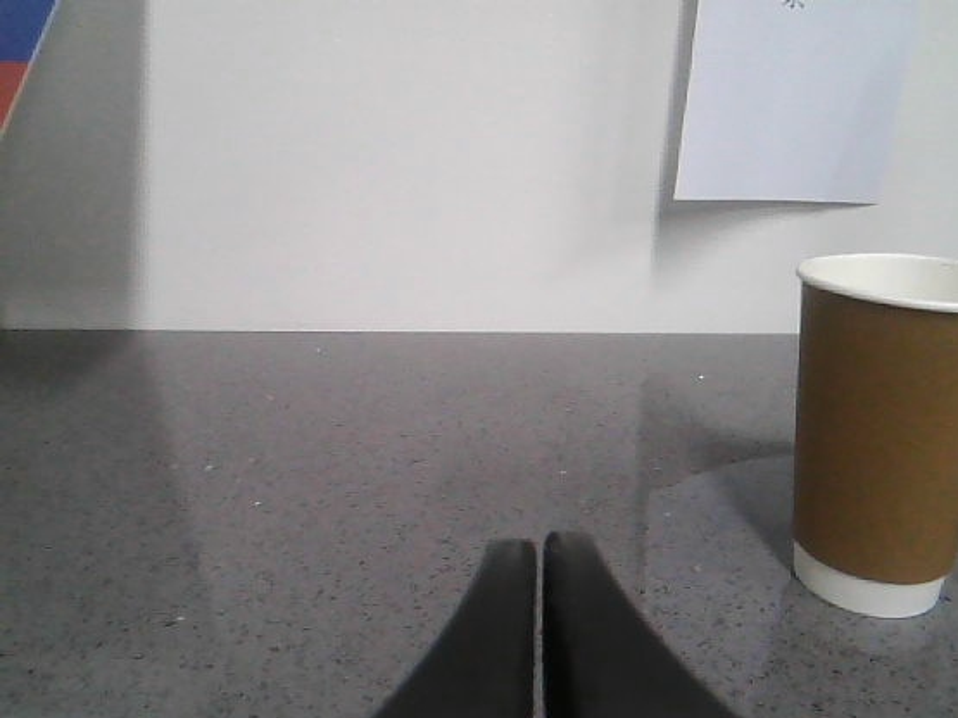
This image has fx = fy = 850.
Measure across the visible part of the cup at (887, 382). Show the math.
True span ≈ 14.8 cm
Endpoints: (814, 590), (931, 258)
Apparent span = sqrt((931 - 814)^2 + (590 - 258)^2) = 352 px
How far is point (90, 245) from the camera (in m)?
0.65
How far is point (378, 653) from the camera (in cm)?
30.3
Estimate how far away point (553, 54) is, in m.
0.64
